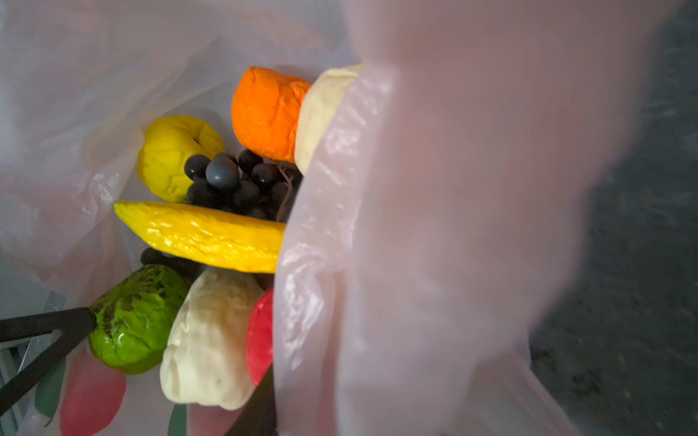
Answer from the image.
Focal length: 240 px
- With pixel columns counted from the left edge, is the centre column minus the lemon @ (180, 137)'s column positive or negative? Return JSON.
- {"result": "positive"}
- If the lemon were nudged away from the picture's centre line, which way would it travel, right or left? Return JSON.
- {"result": "left"}
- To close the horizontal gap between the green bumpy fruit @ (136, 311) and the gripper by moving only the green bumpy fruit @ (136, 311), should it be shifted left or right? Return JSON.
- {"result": "right"}
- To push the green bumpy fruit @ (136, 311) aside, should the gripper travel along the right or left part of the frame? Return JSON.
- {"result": "left"}
